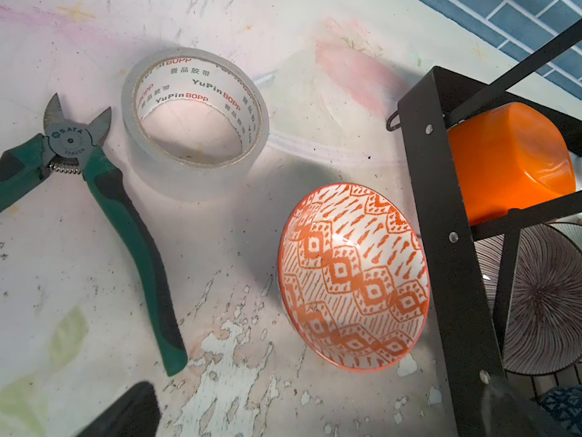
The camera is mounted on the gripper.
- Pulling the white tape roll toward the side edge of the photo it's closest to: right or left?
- Left.
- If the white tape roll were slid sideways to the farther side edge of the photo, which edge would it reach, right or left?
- Right.
